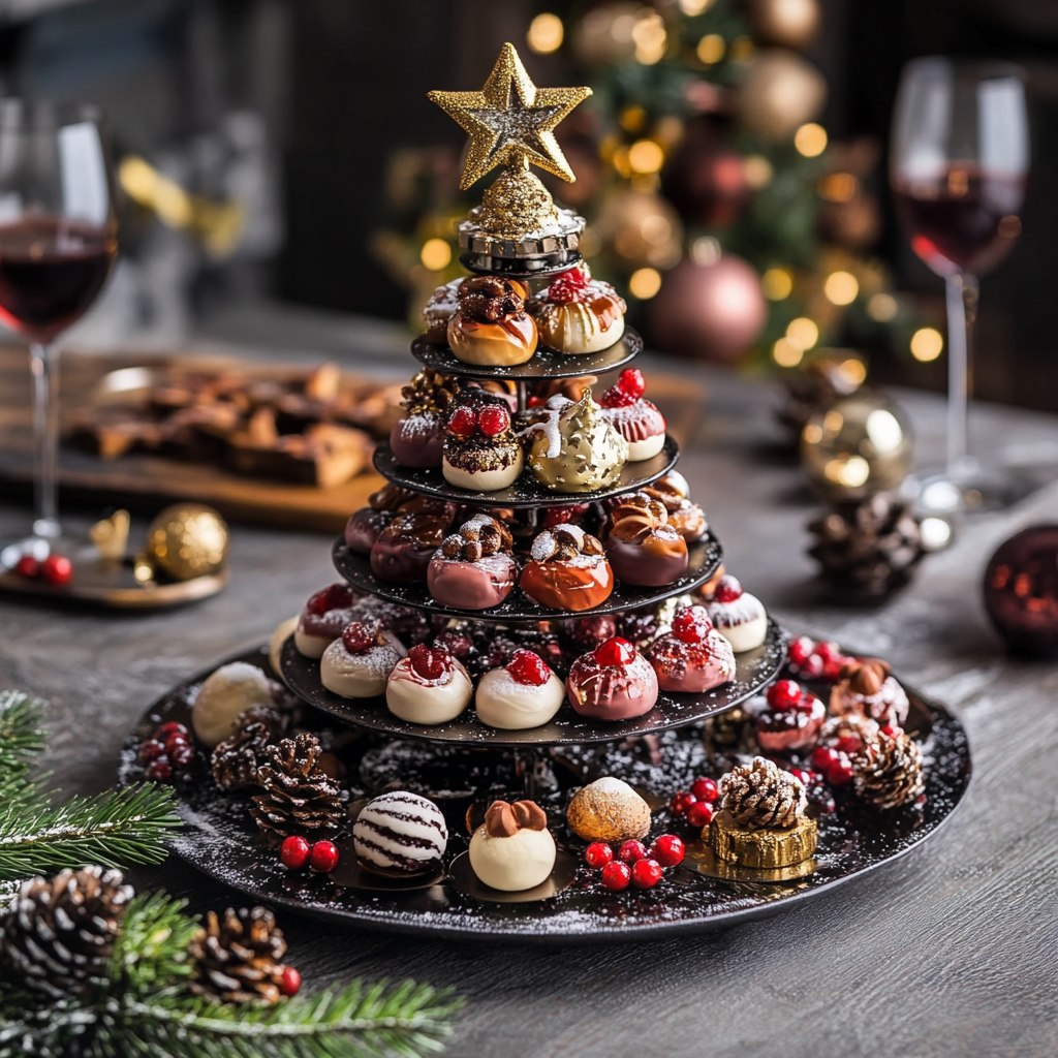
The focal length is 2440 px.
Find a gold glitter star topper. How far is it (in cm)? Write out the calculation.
Pixel: (511, 121)
Edge pixels: (429, 97), (558, 123)
Size in pixels = √((558 − 429)² + (123 − 97)²) = 132 px
Physical size ≈ 5.0 cm
Distance from the camera = focal length × physical size / size in pixels = 2440 × 5.0 / 132 = 92.4 cm
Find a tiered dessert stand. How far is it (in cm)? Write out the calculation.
Pixel: (547, 744)
Edge pixels: (243, 655), (877, 865)
Size in pixels = √((877 − 243)² + (865 − 655)²) = 668 px
Physical size ≈ 24.9 cm
Distance from the camera = focal length × physical size / size in pixels = 2440 × 24.9 / 668 = 91.0 cm
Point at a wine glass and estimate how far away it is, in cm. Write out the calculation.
Pixel: (960, 225)
Edge pixels: (960, 60), (966, 508)
Size in pixels = √((966 − 960)² + (508 − 60)²) = 448 px
Physical size ≈ 22.8 cm
Distance from the camera = focal length × physical size / size in pixels = 2440 × 22.8 / 448 = 124.2 cm
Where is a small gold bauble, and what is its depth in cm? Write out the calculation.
Pixel: (857, 445)
Edge pixels: (807, 472), (907, 421)
Size in pixels = √((907 − 807)² + (472 − 421)²) = 112 px
Physical size ≈ 5.8 cm
Distance from the camera = focal length × physical size / size in pixels = 2440 × 5.8 / 112 = 126.4 cm
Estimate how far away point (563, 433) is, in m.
0.903
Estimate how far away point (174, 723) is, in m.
0.988
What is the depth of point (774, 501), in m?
1.295
